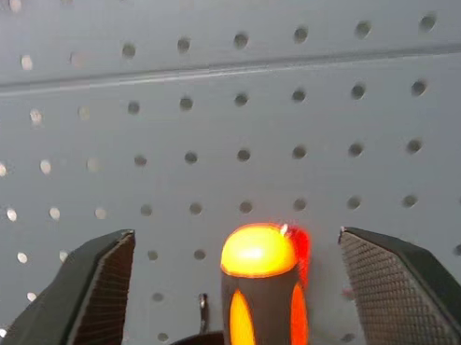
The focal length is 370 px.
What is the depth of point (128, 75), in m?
0.166
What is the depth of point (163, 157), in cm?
17.6
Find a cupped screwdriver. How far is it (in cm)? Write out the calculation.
Location: (262, 302)
Edges: (223, 325), (307, 325)
Size in pixels = 307 − 223 = 84 px
True size ≈ 2.7 cm
Distance = focal length × true size / size in pixels = 370 × 2.7 / 84 = 11.9 cm
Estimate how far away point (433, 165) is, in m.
0.162
